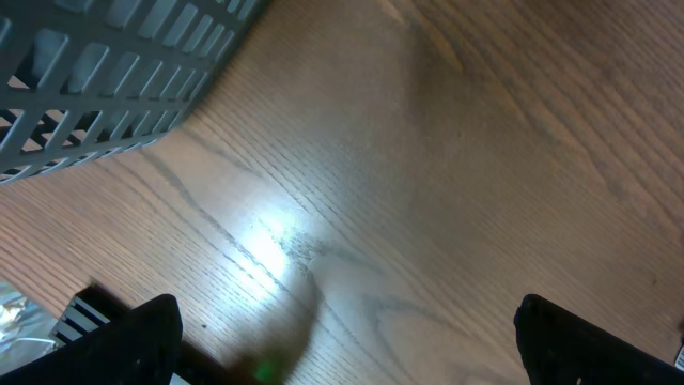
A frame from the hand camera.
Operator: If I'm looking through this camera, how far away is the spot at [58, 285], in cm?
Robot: The spot at [58, 285] sits about 36.6 cm away.
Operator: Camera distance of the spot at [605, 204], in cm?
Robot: I'd estimate 30.5 cm.
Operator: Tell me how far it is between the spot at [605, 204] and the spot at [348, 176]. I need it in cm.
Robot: 22.9 cm
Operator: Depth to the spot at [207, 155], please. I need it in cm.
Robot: Approximately 32.6 cm.
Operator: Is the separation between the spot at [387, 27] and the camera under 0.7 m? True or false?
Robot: true
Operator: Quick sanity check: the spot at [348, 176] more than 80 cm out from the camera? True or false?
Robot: false
